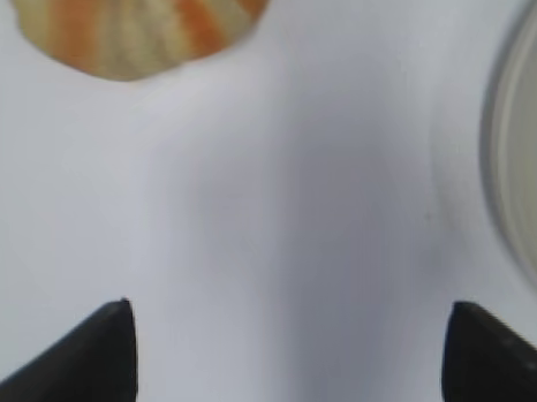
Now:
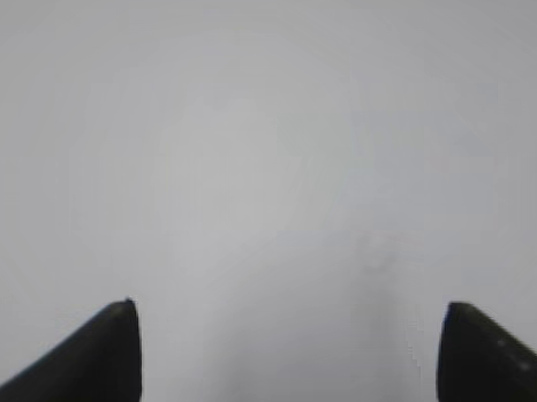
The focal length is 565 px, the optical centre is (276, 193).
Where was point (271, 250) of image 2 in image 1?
out of view
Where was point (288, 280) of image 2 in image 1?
out of view
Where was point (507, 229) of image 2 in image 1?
out of view
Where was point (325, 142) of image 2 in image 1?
out of view
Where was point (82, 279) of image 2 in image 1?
out of view
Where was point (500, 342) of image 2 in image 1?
on the gripper
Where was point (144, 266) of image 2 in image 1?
out of view
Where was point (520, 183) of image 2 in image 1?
out of view
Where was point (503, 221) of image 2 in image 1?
out of view
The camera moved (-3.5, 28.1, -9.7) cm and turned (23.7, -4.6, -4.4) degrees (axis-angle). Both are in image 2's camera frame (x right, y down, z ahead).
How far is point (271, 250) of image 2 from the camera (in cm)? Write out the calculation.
In image 1: out of view, so can't triangulate
Depth ≈ 26.8 cm
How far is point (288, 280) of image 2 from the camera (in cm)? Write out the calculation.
In image 1: out of view, so can't triangulate
Depth ≈ 26.6 cm
